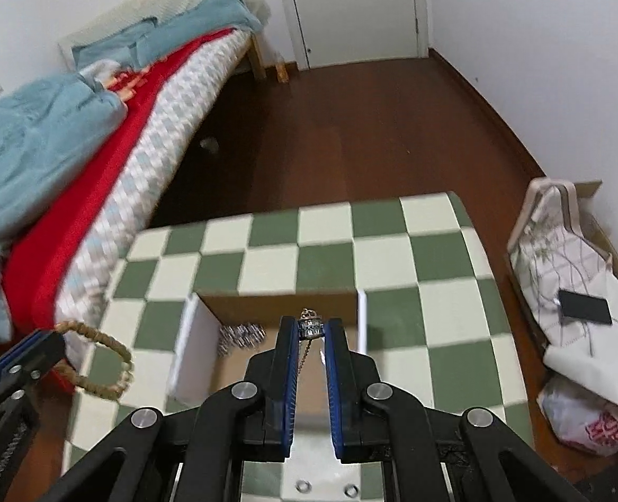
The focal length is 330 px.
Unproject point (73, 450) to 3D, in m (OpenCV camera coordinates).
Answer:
(-0.313, 0.269, 0.288)

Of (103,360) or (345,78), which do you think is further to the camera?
(345,78)

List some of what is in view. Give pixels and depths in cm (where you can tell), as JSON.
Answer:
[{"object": "thin chain", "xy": [311, 327]}, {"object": "phone", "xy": [582, 306], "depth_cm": 50.0}, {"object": "open cardboard box", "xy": [271, 302], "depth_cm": 32.9}]

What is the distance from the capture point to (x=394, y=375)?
0.31m

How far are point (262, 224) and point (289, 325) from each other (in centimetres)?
37.9

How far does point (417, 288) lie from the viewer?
36.8 cm

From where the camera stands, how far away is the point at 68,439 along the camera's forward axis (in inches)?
11.77

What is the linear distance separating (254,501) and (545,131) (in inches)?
48.82

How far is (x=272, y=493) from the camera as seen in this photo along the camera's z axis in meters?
0.25

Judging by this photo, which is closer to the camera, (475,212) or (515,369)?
(515,369)

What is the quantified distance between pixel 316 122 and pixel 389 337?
1365 mm

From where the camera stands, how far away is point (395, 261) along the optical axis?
39.8 cm

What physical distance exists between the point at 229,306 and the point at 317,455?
181 millimetres

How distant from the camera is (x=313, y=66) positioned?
6.581ft

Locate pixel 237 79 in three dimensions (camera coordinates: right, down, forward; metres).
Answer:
(-0.514, -1.222, 2.071)

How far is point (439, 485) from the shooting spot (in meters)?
0.04

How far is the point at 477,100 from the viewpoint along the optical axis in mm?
1366

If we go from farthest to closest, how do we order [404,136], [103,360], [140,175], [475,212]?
1. [404,136]
2. [475,212]
3. [140,175]
4. [103,360]
